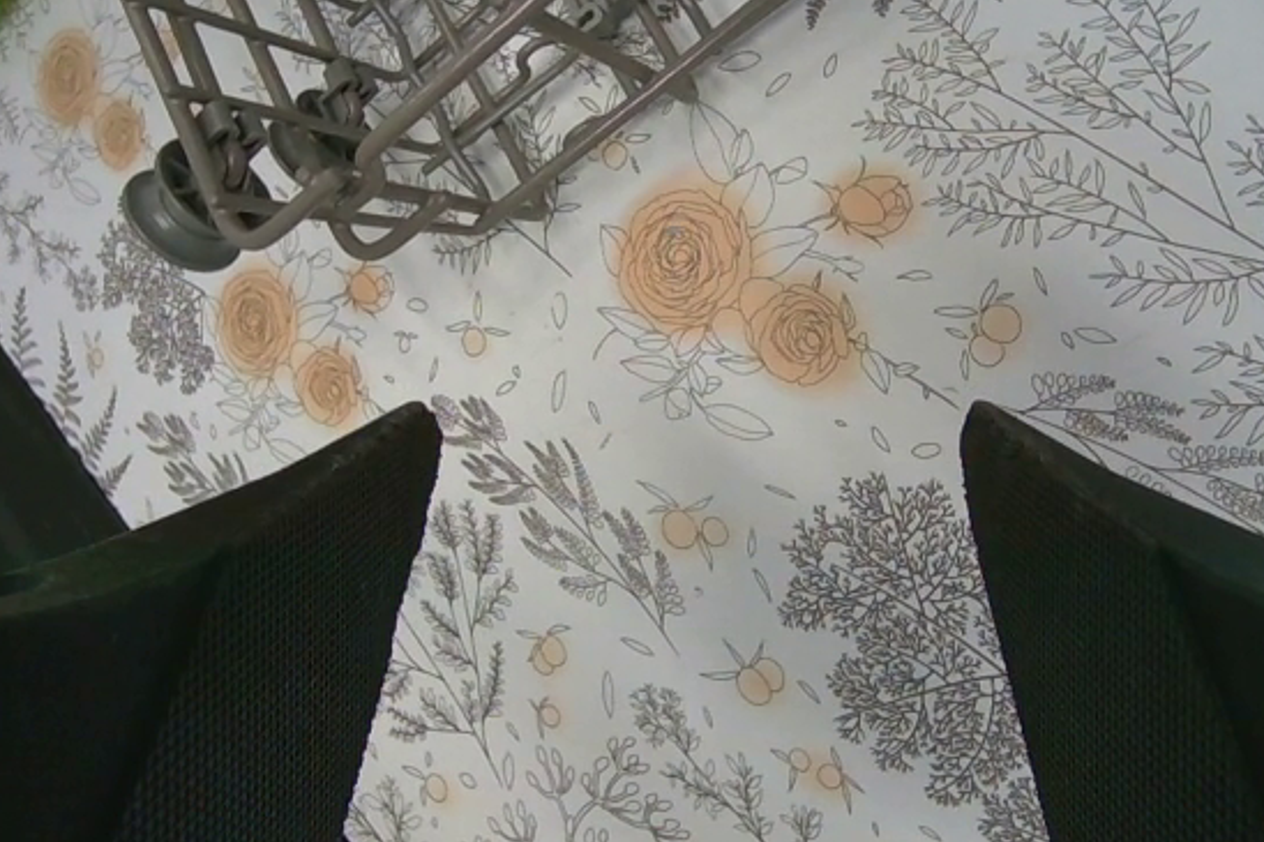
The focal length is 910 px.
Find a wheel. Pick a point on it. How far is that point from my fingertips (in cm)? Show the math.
Where the fingertips would meet: pixel (695, 422), depth ≈ 14.9 cm
Wheel: pixel (162, 204), depth ≈ 20.9 cm
Ahead = object depth − fingertip depth = 20.9 − 14.9 = 6.0 cm
Right of the fingertips ≈ -12.5 cm
Down from the fingertips ≈ -4.3 cm
Distance = √(ahead² + right² + down²) = √(6.0² + (-12.5)² + (-4.3)²) = 14.5 cm
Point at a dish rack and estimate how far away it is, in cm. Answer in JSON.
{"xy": [439, 17], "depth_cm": 28.4}
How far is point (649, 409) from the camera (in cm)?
26.5
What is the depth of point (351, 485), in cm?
11.3
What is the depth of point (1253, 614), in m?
0.07
